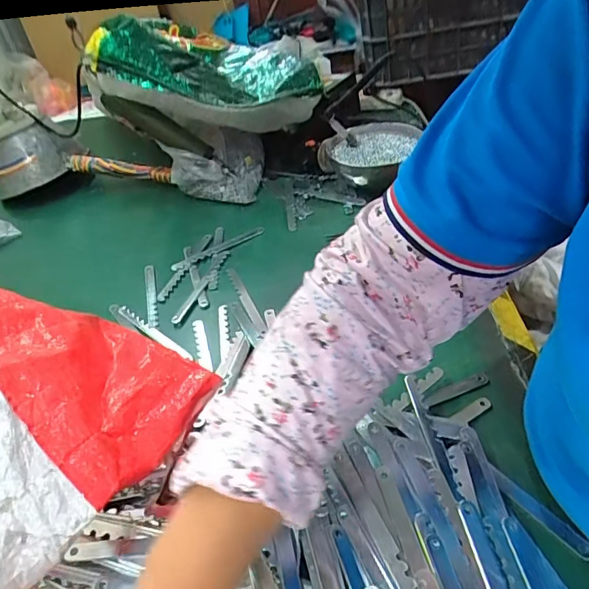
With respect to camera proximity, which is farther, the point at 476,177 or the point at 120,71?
the point at 120,71

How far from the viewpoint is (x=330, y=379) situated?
0.956ft

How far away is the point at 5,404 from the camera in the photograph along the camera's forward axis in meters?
0.335

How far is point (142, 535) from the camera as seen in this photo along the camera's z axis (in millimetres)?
365

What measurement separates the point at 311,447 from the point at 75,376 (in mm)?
199

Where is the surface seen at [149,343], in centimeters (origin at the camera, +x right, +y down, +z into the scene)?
(-12.9, 4.4, 42.6)

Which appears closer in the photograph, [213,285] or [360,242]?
[360,242]

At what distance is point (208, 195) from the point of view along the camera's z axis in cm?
76.3

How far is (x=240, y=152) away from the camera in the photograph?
2.488 ft

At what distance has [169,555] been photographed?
0.849 ft

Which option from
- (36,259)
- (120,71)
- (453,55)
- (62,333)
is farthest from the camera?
(453,55)

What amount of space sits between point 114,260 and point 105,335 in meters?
0.339

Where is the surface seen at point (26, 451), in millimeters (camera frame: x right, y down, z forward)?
(-185, 108, 330)

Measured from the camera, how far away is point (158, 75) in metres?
0.564

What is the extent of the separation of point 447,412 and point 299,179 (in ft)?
1.535

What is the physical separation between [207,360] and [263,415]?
27.5 cm

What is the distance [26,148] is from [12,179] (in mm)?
65

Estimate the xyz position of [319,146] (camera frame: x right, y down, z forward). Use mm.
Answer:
(40, -235, 759)

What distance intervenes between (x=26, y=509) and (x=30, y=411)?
0.065 meters

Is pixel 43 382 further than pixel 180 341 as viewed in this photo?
No

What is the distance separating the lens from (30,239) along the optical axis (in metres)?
0.726

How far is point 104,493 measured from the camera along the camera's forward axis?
33.7 cm

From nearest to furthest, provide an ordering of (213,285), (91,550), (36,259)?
1. (91,550)
2. (213,285)
3. (36,259)
